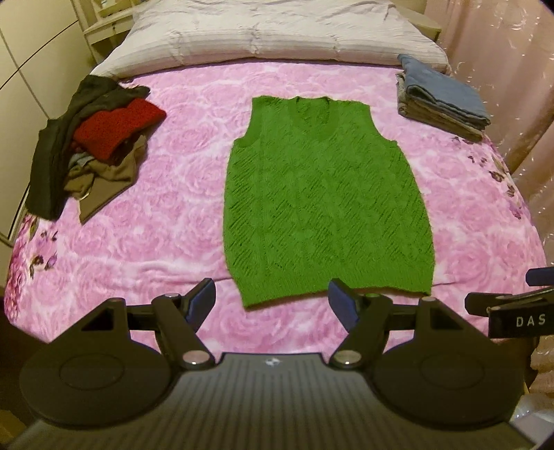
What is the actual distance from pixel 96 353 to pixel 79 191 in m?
0.651

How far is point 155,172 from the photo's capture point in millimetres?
561

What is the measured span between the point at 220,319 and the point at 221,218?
0.196 m

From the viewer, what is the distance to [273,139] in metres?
0.586

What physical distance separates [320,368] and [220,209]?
47.0cm

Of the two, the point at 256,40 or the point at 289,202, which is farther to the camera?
the point at 256,40

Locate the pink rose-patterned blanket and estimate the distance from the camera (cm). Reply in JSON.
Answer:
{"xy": [167, 229], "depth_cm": 48.7}

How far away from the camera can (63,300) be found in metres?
0.400

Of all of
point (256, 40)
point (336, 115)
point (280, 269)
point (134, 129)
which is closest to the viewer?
point (280, 269)

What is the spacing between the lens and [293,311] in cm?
39.6

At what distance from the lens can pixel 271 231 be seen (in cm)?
46.2

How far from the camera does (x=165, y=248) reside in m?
0.464

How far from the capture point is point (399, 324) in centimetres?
8.3

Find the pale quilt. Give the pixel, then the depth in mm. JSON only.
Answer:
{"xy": [269, 31], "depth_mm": 735}

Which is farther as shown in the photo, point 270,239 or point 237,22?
point 237,22

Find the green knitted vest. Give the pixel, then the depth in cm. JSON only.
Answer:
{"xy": [326, 203], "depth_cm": 48.7}

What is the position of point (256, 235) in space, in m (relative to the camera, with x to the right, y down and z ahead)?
(-0.028, 0.020, 0.460)

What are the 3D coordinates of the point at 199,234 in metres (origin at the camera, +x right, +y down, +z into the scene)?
(-0.136, 0.020, 0.482)

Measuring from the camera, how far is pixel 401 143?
59.5cm

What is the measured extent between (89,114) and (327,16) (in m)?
1.024
